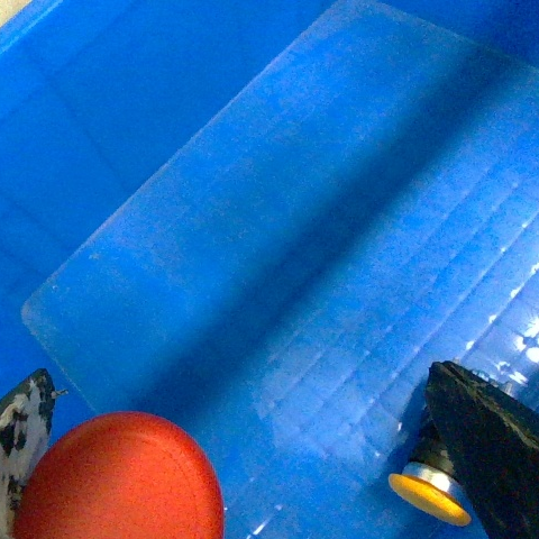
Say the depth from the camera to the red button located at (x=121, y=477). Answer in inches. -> 3.1
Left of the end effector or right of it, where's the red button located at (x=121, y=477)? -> left
